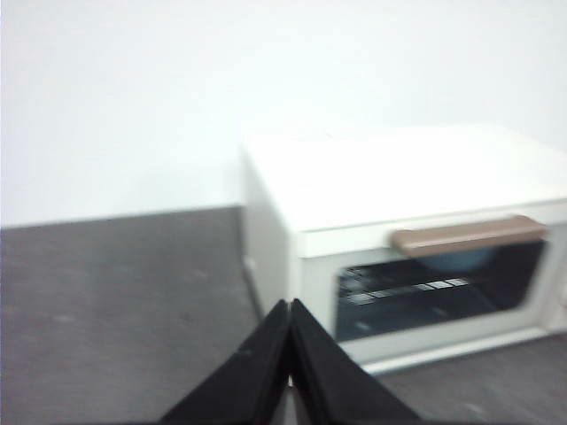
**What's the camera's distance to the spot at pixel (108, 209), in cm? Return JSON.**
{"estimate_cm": 72.0}

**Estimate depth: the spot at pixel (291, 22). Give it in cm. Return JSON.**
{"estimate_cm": 64.4}

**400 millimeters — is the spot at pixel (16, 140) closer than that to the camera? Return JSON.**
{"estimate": false}

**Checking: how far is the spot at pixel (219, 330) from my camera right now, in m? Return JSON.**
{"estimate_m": 0.490}

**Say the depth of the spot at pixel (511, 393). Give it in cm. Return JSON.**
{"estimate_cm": 42.6}

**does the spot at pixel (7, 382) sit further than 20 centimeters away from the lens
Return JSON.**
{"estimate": true}

